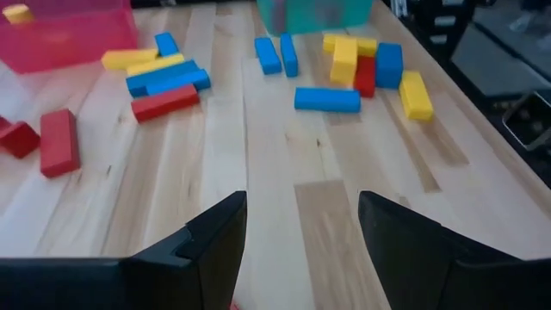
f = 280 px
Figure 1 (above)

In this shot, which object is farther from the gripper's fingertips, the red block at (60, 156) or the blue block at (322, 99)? The red block.
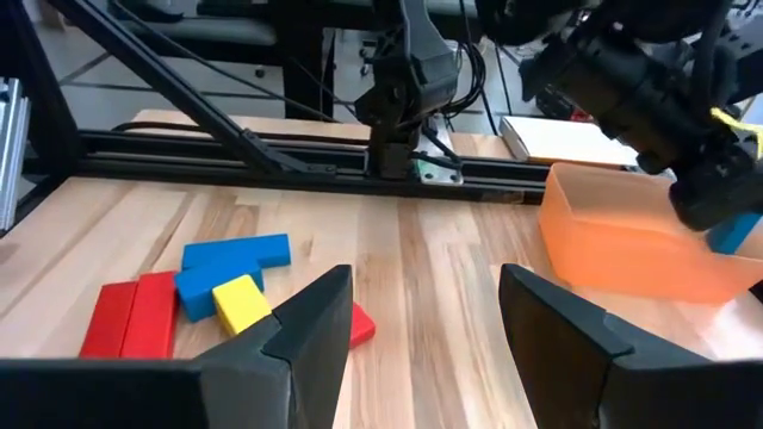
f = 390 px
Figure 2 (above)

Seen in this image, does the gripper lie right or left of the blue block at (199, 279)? Right.
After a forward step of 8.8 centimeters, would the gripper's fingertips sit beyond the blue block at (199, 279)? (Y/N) N.
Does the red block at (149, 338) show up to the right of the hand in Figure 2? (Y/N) N.
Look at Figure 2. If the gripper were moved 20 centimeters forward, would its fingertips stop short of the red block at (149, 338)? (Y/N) N.
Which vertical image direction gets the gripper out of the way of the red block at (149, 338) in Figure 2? Up.
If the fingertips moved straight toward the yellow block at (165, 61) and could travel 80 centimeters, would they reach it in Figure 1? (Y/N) Y.
